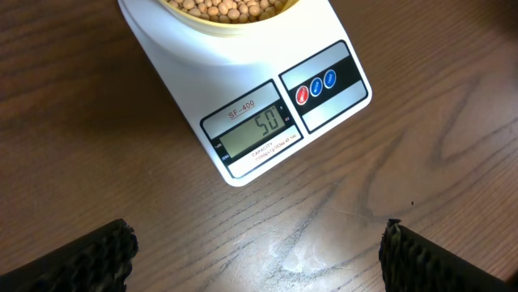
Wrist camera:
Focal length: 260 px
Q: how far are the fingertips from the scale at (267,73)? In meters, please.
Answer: 0.145
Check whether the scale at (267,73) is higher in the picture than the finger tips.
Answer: yes
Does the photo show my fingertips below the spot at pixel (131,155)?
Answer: yes
